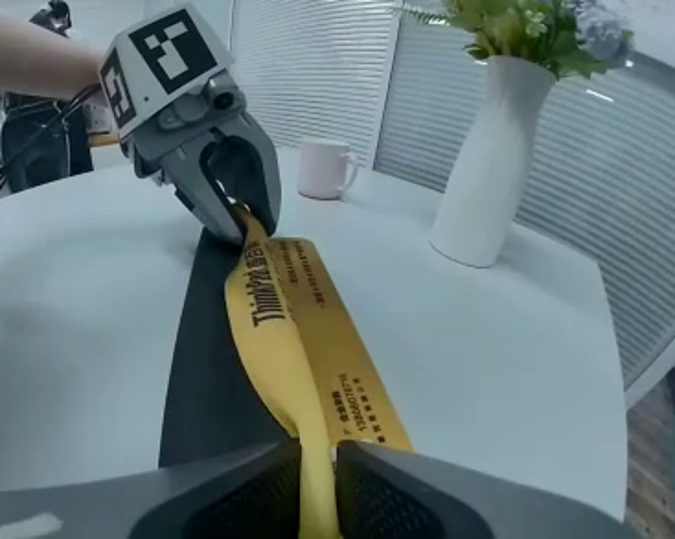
Is the surface at x=458, y=142 nearer than 1600 mm to the camera or not? Return a boolean. -> true
Between the surface at x=390, y=133 and the surface at x=457, y=433, what's closest to the camera? -> surface at x=457, y=433
What's the depth to the surface at x=100, y=403? Measure in millimetres. Number only. -> 112
How far off is the surface at x=243, y=138 from whoever took this picture? Measure in millimetres. Number only. -> 232
